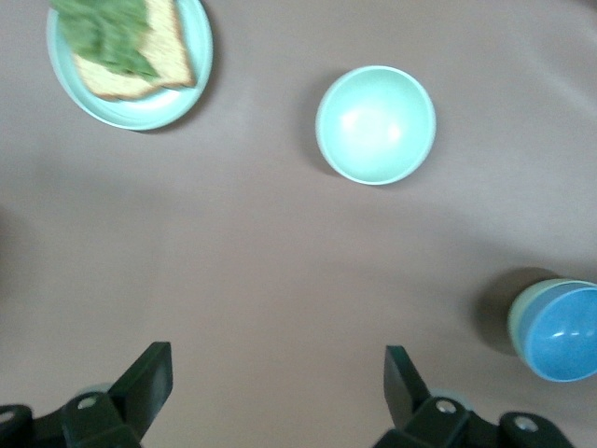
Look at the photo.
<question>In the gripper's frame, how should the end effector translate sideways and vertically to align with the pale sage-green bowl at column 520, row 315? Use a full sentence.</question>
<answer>To line the gripper up with the pale sage-green bowl at column 520, row 315 in its own frame, it should move 291 millimetres to the right and 77 millimetres down.</answer>
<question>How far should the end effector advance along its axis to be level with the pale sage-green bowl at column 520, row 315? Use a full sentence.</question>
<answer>The approach-axis offset between the TCP and the pale sage-green bowl at column 520, row 315 is 293 millimetres.</answer>
